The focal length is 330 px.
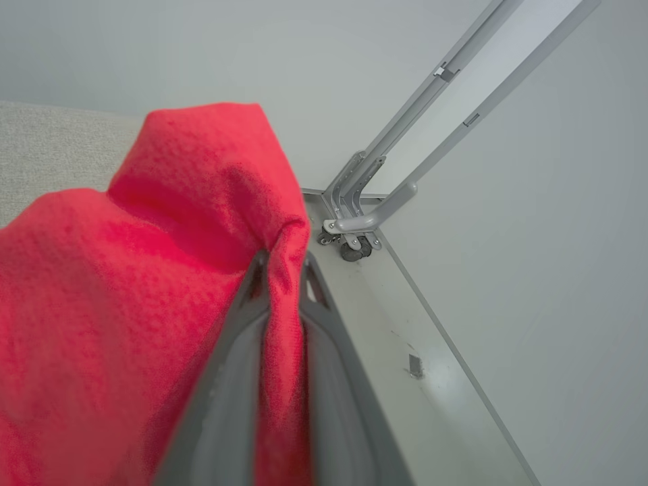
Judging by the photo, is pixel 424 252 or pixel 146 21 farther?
pixel 424 252

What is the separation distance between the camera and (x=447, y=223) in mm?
775

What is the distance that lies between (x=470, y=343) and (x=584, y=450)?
25.4 cm

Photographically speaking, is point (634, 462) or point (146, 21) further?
point (634, 462)

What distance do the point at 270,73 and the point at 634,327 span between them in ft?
2.505

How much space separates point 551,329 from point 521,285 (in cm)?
9.3

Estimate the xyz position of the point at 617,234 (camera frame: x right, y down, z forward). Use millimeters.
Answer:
(491, -14, 593)

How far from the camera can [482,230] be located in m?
0.737

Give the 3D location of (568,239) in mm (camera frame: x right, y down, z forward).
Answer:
(441, -7, 639)

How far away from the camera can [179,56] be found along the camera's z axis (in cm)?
50.8

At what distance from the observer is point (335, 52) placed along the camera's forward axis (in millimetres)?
642

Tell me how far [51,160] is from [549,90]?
31.23 inches

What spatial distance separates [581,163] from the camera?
62.6cm

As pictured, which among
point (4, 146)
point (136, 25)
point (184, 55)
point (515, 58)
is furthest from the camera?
point (515, 58)

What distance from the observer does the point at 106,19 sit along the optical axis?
423 millimetres

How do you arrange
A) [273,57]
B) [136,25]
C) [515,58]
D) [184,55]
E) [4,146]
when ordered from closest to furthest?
[4,146], [136,25], [184,55], [273,57], [515,58]

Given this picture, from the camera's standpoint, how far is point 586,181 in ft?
2.035

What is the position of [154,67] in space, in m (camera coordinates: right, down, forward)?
(-0.274, -0.287, 0.502)

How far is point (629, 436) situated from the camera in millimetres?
588

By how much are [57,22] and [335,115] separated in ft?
1.761

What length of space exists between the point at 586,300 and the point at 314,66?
2.159 ft

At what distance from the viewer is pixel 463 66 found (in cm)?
81.8

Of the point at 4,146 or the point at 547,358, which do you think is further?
the point at 547,358
